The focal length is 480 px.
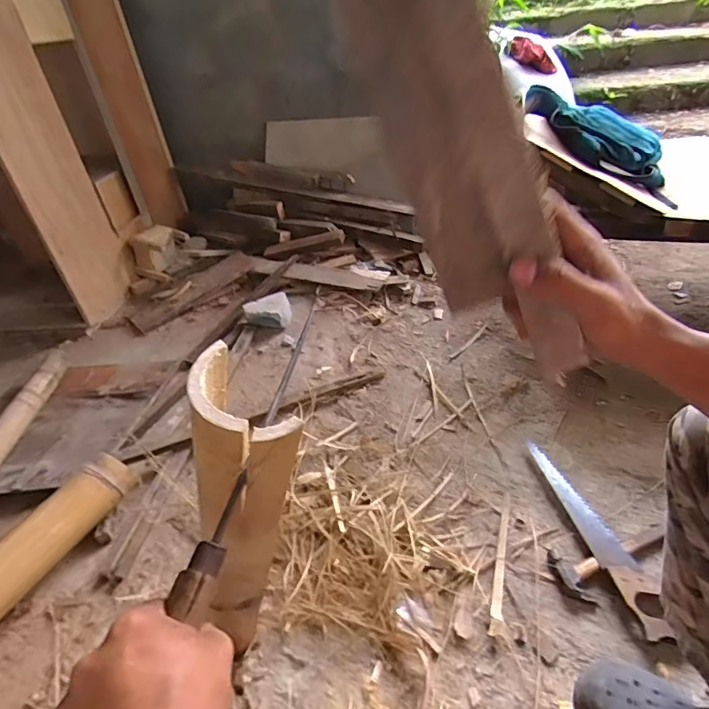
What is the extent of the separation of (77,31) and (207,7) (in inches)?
21.04

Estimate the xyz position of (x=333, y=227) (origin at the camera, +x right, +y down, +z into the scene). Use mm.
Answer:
(-68, -471, 1724)

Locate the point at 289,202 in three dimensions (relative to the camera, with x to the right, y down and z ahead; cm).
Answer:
(-24.0, -58.9, 181.7)

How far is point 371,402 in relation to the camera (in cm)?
122.1

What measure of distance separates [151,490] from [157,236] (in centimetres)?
100.0

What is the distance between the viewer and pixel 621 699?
65.0cm

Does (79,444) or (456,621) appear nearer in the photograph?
(456,621)

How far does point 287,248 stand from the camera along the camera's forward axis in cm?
170.3

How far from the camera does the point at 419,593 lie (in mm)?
835

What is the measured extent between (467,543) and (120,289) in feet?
4.490

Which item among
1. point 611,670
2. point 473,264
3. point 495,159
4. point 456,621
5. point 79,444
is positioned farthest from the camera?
point 79,444

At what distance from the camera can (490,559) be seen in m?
0.875

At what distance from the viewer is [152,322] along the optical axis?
1564mm

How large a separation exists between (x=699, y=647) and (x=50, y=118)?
5.935 feet

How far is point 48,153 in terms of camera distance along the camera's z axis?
1.381 meters

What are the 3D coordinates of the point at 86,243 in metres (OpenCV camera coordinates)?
(-0.811, -0.352, 1.539)

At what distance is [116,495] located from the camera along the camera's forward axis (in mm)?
989

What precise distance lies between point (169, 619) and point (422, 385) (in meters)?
0.961

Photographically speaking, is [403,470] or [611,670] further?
[403,470]

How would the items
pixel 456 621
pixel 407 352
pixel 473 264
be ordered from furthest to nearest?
pixel 407 352 → pixel 456 621 → pixel 473 264

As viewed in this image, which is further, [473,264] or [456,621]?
[456,621]

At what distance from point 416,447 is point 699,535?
631 mm

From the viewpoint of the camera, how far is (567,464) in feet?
3.303
